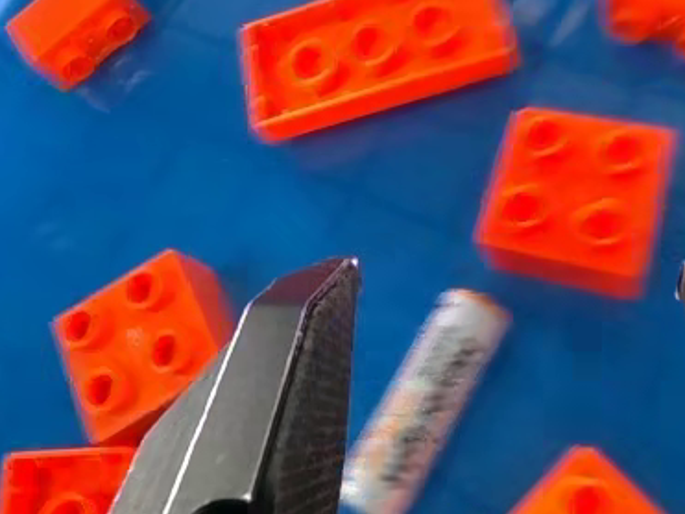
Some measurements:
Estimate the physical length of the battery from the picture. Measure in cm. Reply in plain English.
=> End to end, the battery spans about 4.8 centimetres.
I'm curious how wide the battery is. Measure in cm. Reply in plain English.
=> Measured across, the battery comes to 1.4 centimetres.
